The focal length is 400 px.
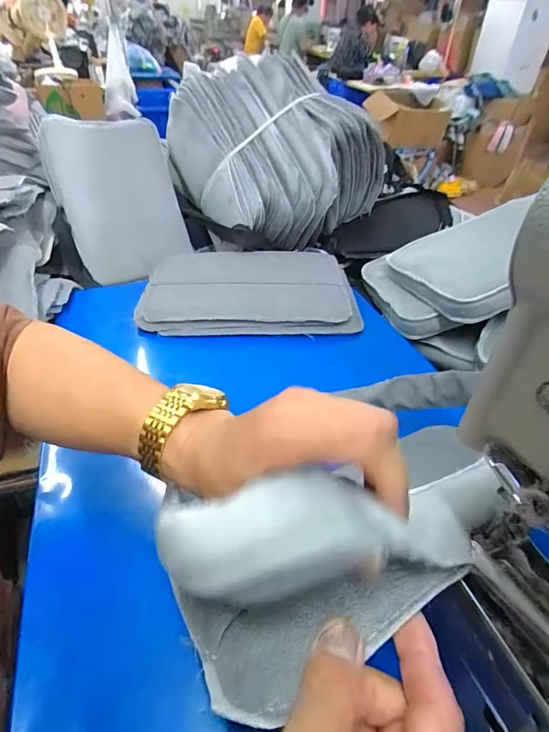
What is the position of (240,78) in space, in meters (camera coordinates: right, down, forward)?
(-0.071, -0.595, 0.831)

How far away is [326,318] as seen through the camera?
0.67 m

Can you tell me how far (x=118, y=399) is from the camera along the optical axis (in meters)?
0.27

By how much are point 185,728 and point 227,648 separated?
0.19 metres

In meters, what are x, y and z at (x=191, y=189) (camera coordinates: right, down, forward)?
(-0.197, -0.419, 0.954)

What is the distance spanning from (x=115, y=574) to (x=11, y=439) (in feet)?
1.10

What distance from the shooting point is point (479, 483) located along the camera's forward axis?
234 mm

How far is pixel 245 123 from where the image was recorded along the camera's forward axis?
0.85 metres

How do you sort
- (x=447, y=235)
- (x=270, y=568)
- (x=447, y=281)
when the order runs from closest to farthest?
(x=270, y=568) → (x=447, y=281) → (x=447, y=235)

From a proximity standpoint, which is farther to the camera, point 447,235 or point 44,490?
point 447,235

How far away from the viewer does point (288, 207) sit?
83.1 cm

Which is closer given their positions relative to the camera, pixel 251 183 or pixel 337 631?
pixel 337 631

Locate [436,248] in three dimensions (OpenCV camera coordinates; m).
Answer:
(0.285, -0.207, 0.708)

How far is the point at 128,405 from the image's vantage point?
0.27 meters

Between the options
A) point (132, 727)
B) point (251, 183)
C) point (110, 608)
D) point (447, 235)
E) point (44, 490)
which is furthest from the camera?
point (251, 183)

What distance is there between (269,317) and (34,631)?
488 mm

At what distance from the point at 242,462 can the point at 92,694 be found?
299 mm

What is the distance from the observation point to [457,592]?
0.20 meters

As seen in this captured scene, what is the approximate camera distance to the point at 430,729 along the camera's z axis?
153mm

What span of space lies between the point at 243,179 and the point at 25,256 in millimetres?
442

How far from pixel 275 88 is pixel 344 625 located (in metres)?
0.94

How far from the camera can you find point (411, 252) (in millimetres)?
744
